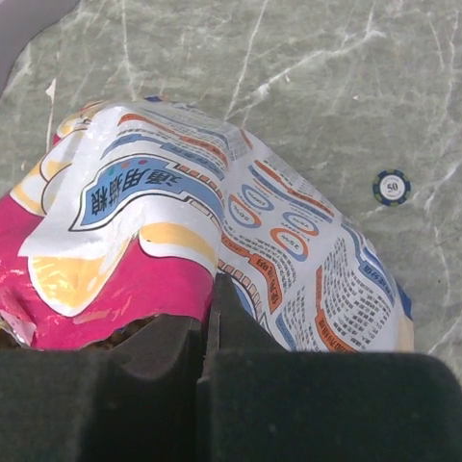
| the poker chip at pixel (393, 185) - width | 4.0 cm |
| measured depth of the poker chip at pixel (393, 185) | 44.9 cm |
